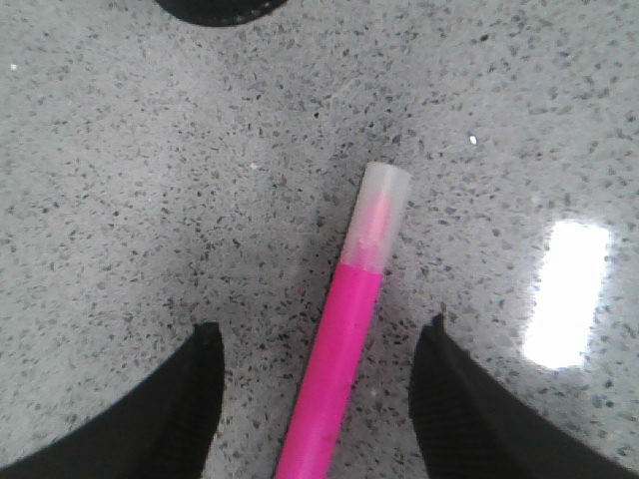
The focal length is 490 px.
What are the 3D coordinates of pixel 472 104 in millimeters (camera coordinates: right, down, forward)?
(52, -39, 168)

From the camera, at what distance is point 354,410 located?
0.547 ft

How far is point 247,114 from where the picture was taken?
7.38 inches

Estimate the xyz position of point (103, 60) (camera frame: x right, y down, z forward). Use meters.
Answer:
(-0.090, -0.066, 0.206)

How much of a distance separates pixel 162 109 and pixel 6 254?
3.54 inches

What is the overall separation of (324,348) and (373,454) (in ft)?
0.134

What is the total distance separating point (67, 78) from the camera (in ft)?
0.687

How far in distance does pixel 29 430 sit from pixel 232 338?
0.092m

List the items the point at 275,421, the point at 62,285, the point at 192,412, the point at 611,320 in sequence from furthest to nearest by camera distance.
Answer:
the point at 62,285 > the point at 275,421 > the point at 611,320 > the point at 192,412

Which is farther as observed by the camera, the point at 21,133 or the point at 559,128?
the point at 21,133

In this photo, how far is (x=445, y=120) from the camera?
17.0cm

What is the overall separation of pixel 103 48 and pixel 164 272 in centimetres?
9.8

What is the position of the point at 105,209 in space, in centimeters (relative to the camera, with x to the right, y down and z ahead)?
(-8.6, -0.4, 19.8)

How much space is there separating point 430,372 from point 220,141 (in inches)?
4.90

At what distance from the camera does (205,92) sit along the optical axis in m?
0.193

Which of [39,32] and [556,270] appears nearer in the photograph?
[556,270]

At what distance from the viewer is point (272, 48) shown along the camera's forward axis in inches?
7.41

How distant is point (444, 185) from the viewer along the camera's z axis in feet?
0.549

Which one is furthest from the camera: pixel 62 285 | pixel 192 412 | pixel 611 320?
pixel 62 285

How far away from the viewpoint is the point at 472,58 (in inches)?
6.69

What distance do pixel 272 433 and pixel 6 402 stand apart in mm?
112

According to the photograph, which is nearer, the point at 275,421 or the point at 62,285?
the point at 275,421

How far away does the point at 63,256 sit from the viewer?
7.87 inches
